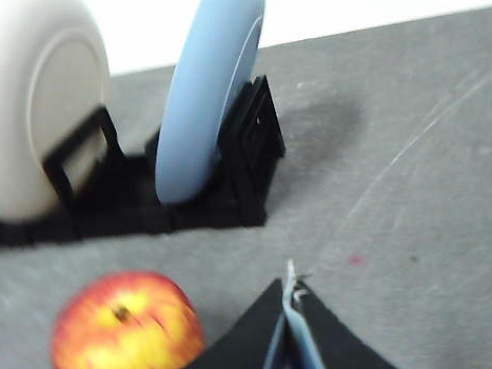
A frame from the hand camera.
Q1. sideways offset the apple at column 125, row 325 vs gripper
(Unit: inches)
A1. left 3.0 in

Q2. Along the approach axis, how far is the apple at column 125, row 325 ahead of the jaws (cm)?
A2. 7.3 cm

